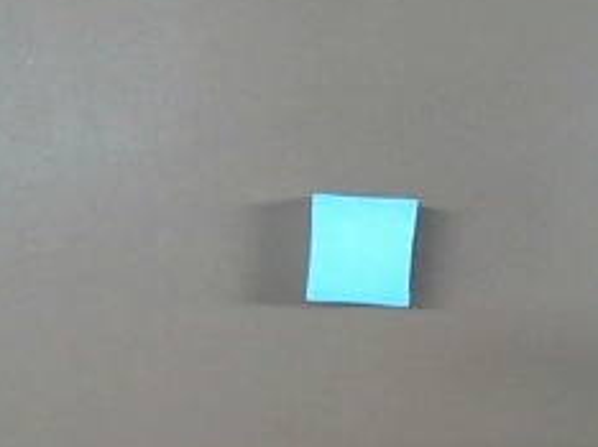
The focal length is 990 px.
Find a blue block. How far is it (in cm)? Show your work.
Position in the image: (359, 264)
Edge pixels: (309, 247), (413, 253)
Size in the image = √((413 - 309)² + (253 - 247)²) = 104 px
Real size ≈ 6.0 cm
Depth = focal length · real size / size in the image = 990 · 6.0 / 104 = 57.1 cm
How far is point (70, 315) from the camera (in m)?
0.64
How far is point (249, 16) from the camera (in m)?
0.61
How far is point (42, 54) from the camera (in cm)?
62.1
